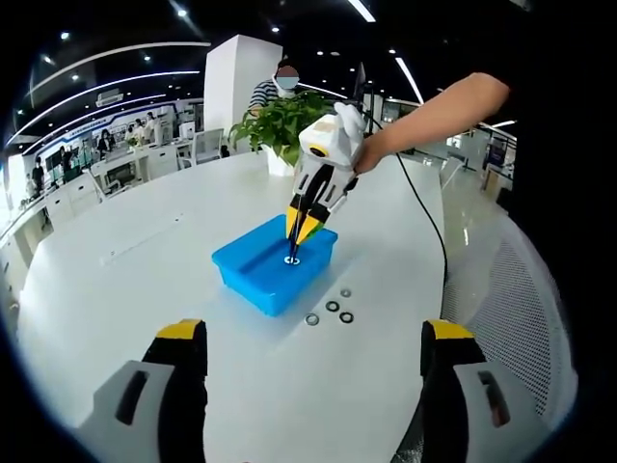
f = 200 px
**Question:** From this vantage point, how far off is the washer at pixel (289, 258) (inches)?
**Answer:** 13.2 in

**Question:** What depth would a depth sensor at the camera report for pixel (434, 178) (inches)?
**Answer:** 40.4 in

**Question:** From where this photo was taken, how far away is pixel (378, 97) (inches)?
**Answer:** 174.1 in

**Question:** Which is more close to camera, pixel (322, 208) or pixel (235, 103)?
**Answer:** pixel (322, 208)

**Question:** Which sits further from the lens, pixel (216, 336) or pixel (242, 299)?
**Answer:** pixel (242, 299)

**Question:** What's the spatial distance between pixel (322, 208) and the washer at pixel (289, 258) (inches)?
**Answer:** 4.2 in

